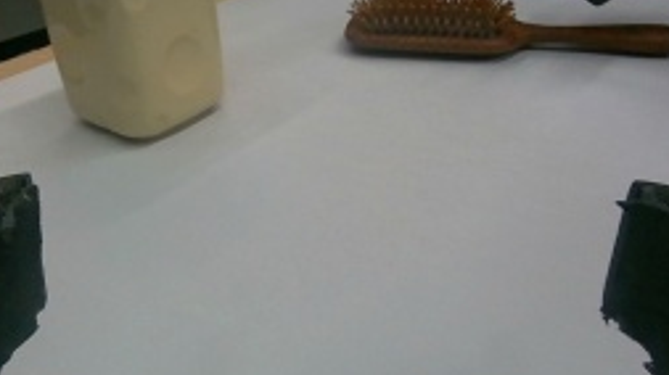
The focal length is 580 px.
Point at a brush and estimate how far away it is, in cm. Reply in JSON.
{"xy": [448, 19], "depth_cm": 41.3}
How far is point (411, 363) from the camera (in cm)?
19.9
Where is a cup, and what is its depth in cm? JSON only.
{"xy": [130, 25], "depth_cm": 30.3}
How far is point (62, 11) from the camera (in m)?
0.320
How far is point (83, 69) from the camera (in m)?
0.334
